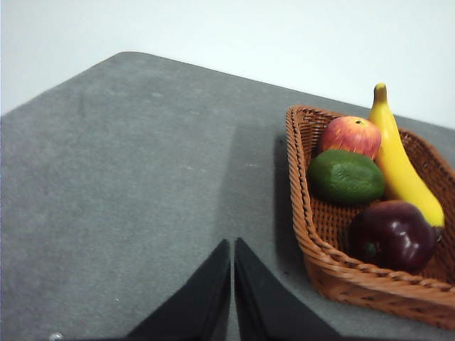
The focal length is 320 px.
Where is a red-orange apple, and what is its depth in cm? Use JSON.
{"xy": [350, 136], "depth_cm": 37.1}
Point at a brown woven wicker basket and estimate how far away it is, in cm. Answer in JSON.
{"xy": [355, 284], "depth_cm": 21.0}
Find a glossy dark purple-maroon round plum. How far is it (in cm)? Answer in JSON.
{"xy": [393, 234], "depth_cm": 25.0}
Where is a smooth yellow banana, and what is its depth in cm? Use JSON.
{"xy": [398, 164], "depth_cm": 37.5}
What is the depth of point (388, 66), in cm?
68.1
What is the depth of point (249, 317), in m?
0.088
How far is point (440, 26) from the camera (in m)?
0.631
